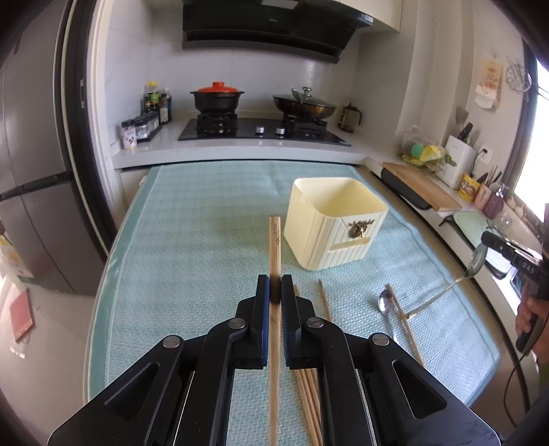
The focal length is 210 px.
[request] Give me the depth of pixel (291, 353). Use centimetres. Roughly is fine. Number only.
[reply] 6
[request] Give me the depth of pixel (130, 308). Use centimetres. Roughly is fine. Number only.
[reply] 27
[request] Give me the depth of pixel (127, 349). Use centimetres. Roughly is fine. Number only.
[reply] 22
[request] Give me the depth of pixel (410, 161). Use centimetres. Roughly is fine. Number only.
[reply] 86
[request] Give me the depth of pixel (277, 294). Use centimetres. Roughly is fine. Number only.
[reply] 12
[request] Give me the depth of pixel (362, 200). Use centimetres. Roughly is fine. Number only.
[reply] 42
